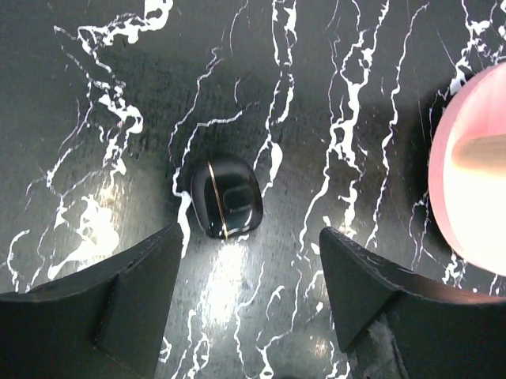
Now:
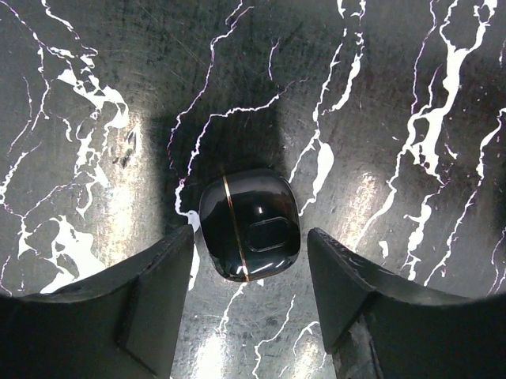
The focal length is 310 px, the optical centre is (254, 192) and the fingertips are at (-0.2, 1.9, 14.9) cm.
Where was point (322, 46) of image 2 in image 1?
[268, 81]
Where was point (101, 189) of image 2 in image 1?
[120, 176]
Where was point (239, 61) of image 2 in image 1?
[215, 91]
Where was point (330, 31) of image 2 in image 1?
[271, 73]
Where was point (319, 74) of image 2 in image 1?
[267, 99]
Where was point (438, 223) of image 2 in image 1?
[364, 203]
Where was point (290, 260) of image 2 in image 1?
[256, 221]
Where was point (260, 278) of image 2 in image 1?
[235, 236]
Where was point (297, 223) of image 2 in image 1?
[260, 199]
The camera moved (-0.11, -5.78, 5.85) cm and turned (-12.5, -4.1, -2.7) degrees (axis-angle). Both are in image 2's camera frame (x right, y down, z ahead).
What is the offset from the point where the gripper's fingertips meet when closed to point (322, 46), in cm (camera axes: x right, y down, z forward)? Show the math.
In image 1: (268, 81)
Lens distortion: small
Without the rotation = (268, 81) rotated by (12.5, 4.1, 2.7) degrees = (301, -3)
Shift in y = -3 − 46 = -49 px
Pixels from centre = -3 − 192 = -195 px
Depth = (focal length × move down − pixels from centre × move ahead) ÷ shift = (310 × (-5.78) − (-195) × 5.85) ÷ (-49) = (-1791.8 − (-1140.75)) ÷ (-49) = -651.05 ÷ (-49) = 13.3 cm
Right of the camera ≈ 3.0 cm
Down from the camera ≈ -6.4 cm
Offset = (right, down, depth) − fingertips = (3.0, -6.4, 13.3) − (-0.2, 1.9, 14.9) = (3.2, -8.3, -1.6) cm
Would the fingertips close on that exact spot? no
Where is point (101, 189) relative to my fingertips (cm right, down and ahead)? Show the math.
In image 1: (120, 176)
Lens distortion: small
Without the rotation = (120, 176) rotated by (12.5, 4.1, 2.7) degrees = (144, 102)
Shift in y = 102 − 189 = -87 px
Pixels from centre = 102 − 192 = -90 px
Depth = (focal length × move down − pixels from centre × move ahead) ÷ shift = (310 × (-5.78) − (-90) × 5.85) ÷ (-87) = (-1791.8 − (-526.5)) ÷ (-87) = -1265.3 ÷ (-87) = 14.5 cm
Right of the camera = (x − centre x) × depth ÷ focal length = (101 − 254) × 14.5 ÷ 310 = -7.2 cm
Down from the camera = (y − centre y) × depth ÷ focal length = (189 − 192) × 14.5 ÷ 310 = -0.1 cm
Offset = (right, down, depth) − fingertips = (-7.2, -0.1, 14.5) − (-0.2, 1.9, 14.9) = (-7.0, -2.0, -0.4) cm
Would the fingertips close on that exact spot? no
